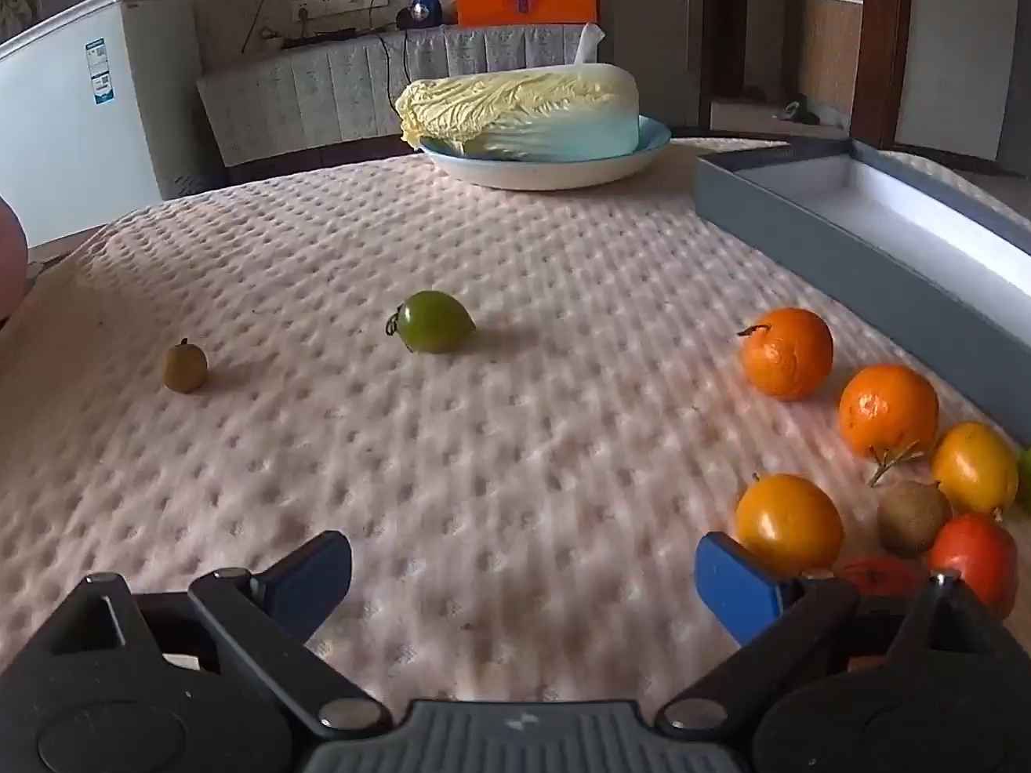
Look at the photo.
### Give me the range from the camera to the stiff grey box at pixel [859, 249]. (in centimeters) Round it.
26

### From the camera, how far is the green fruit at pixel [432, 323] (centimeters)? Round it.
25

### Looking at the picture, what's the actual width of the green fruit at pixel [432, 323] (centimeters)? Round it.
3

